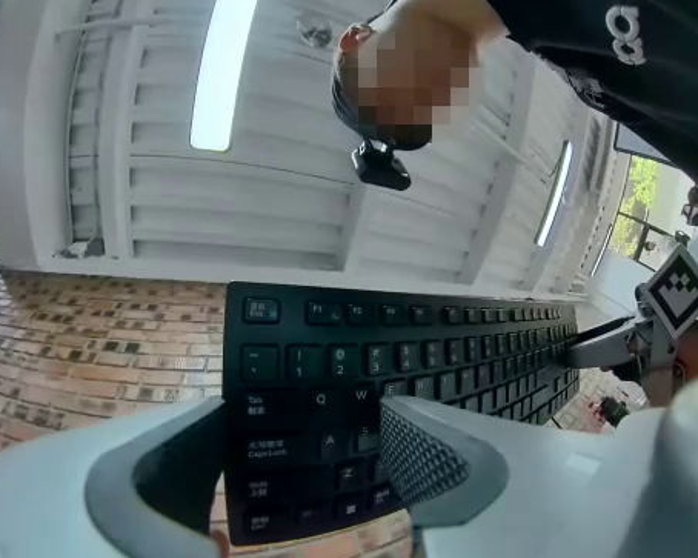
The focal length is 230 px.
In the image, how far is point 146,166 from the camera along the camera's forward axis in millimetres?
997

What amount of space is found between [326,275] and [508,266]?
265.9 cm

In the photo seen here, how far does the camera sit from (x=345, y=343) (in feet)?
0.32

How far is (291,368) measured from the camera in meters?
0.09

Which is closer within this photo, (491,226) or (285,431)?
(285,431)

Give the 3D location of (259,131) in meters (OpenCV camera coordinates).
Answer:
(-0.514, -0.907, 1.206)

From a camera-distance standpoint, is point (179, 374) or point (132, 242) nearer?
point (179, 374)

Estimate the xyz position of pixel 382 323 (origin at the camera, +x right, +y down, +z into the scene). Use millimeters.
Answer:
(16, 21, 108)

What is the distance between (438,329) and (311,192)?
5.108ft

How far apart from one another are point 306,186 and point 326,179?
5.90 inches

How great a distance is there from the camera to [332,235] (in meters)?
1.74

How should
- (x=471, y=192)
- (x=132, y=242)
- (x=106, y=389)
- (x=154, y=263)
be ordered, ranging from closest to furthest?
(x=106, y=389) → (x=154, y=263) → (x=132, y=242) → (x=471, y=192)

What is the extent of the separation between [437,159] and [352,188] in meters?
0.81

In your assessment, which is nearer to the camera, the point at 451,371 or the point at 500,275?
the point at 451,371

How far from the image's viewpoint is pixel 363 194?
151.4 cm

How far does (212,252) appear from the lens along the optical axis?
1.40m

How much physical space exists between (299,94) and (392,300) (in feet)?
5.30

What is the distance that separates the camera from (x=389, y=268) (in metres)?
2.09

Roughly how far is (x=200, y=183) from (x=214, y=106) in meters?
0.59

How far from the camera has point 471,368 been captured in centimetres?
12.4

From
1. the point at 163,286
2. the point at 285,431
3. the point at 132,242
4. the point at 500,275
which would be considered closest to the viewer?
the point at 285,431

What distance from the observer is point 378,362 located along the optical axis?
10.3cm

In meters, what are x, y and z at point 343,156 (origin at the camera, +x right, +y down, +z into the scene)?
(-0.017, -0.841, 1.498)
